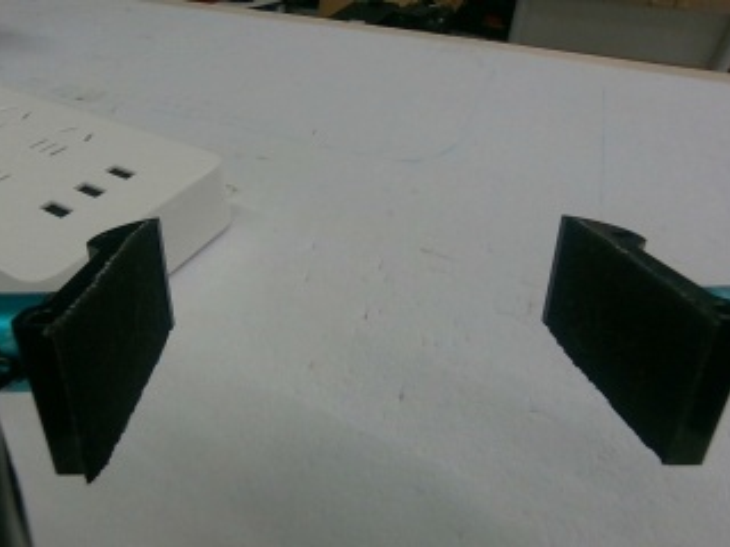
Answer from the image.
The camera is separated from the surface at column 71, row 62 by 344 mm.
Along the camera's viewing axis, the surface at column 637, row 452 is 141 mm out.
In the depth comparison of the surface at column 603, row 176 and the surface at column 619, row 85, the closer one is the surface at column 603, row 176.
